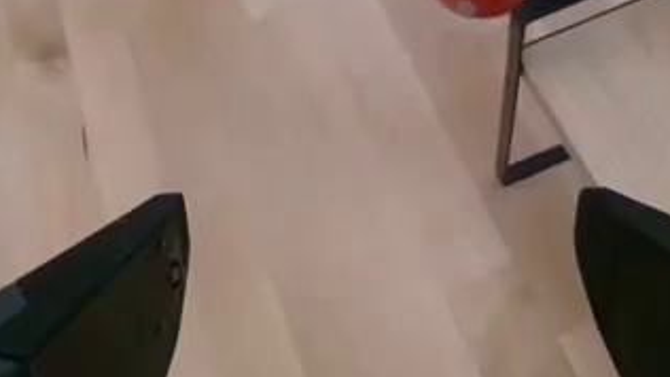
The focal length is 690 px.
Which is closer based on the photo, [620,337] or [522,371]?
[620,337]

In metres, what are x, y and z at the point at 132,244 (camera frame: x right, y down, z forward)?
(-0.025, 0.007, 0.086)

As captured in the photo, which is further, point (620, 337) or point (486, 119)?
point (486, 119)

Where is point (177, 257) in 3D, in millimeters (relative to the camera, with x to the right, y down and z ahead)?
(-23, 10, 101)

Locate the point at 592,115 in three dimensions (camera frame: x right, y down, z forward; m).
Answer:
(0.107, -0.031, 0.286)

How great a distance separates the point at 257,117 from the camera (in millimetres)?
479

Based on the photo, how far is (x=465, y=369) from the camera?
0.399m

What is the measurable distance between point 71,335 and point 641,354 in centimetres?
6.9

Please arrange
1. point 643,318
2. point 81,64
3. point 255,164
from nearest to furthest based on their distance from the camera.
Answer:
point 643,318 → point 255,164 → point 81,64

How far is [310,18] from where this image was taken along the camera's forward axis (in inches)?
19.82

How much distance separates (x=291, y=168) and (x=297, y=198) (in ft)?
0.073

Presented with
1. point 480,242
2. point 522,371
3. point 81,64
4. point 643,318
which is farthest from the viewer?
point 81,64

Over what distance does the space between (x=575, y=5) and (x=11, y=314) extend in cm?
25.7

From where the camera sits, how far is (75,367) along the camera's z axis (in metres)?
0.071

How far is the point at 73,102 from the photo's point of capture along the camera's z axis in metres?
0.511

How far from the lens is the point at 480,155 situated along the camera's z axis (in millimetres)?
443

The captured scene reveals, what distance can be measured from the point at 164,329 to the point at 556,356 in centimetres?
33.8

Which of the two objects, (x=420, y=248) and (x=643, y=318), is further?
(x=420, y=248)

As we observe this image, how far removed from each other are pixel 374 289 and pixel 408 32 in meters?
0.184

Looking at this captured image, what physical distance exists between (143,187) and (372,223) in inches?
6.35

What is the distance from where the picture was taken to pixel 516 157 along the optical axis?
0.438 meters

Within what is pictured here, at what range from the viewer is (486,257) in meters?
0.419

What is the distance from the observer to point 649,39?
0.293 meters
